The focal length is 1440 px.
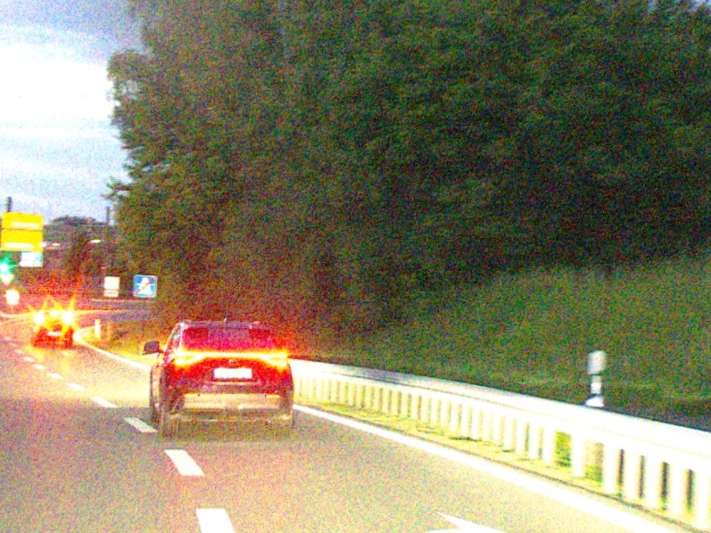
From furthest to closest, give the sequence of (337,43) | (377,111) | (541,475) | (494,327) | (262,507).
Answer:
(337,43), (377,111), (494,327), (541,475), (262,507)

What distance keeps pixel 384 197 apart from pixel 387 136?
1.59 m

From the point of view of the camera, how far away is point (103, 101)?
70.8m

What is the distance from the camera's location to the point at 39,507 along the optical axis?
42.0 ft

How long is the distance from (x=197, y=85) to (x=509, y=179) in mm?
33606

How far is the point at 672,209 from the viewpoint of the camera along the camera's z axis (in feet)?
117

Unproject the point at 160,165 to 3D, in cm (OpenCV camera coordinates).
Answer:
(-878, -432, 6616)

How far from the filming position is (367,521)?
11903mm

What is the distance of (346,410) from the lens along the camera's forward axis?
27195mm

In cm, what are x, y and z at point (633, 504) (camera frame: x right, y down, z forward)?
(252, 207, 1286)

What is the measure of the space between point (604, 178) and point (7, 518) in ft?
69.5

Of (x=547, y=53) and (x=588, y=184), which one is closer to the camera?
(x=547, y=53)

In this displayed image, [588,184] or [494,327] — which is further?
[588,184]

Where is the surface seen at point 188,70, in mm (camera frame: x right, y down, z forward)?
(-7212, -8069, 63807)

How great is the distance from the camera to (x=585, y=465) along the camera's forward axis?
16.3 metres

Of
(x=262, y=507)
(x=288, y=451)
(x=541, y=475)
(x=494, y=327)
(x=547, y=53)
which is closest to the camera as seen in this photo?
(x=262, y=507)

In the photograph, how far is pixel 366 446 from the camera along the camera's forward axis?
19.2 meters

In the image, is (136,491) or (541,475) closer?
(136,491)

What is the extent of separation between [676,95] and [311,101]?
10.5 m

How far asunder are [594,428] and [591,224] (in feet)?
66.8

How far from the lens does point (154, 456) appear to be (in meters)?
17.7

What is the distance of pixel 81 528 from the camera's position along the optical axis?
1165 cm

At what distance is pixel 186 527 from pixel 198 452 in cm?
689
